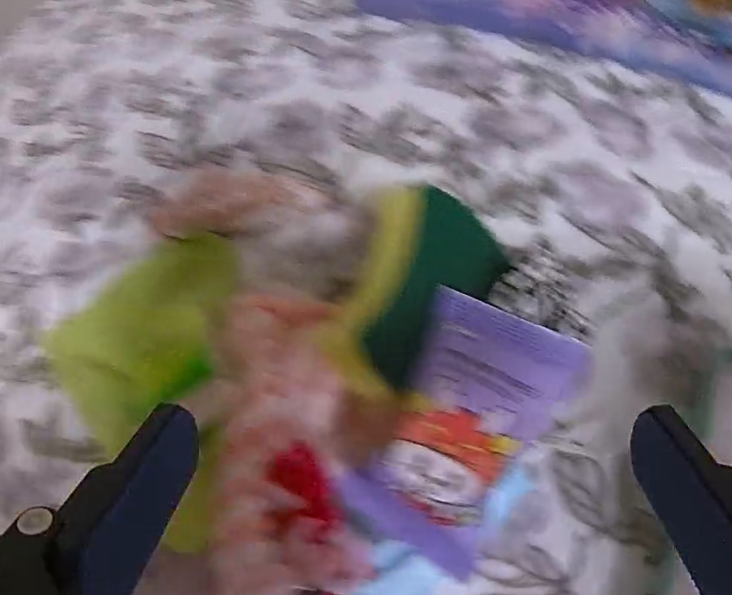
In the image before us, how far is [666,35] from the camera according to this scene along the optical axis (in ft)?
1.09

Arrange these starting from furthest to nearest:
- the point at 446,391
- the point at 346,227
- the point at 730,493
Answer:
the point at 346,227
the point at 446,391
the point at 730,493

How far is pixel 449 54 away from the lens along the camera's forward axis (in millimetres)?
388

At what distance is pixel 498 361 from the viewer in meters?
0.20

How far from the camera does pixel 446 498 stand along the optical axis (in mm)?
174

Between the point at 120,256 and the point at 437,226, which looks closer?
the point at 437,226

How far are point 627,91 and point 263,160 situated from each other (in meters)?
0.28

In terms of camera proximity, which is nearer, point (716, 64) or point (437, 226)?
point (437, 226)

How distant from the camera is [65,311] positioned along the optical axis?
0.30 m

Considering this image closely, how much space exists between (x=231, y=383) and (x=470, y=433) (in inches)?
4.10

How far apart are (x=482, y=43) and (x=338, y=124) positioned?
149mm

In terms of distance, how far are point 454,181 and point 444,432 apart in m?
0.18

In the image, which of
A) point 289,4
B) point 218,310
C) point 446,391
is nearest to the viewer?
point 446,391

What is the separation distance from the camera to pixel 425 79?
14.70 inches

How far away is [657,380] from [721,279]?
8.5 cm

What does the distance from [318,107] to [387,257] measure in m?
0.19

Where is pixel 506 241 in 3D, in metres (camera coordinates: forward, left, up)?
(0.294, -0.080, 0.031)

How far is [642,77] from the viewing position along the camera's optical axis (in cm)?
36.0

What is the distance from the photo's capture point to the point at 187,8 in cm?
47.5

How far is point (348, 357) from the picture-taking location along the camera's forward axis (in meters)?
0.20

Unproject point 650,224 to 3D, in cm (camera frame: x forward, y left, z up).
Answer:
(28.5, -17.1, 4.2)

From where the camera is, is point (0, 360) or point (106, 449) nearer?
point (106, 449)

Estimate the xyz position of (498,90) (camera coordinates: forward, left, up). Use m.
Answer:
(0.360, -0.096, 0.152)
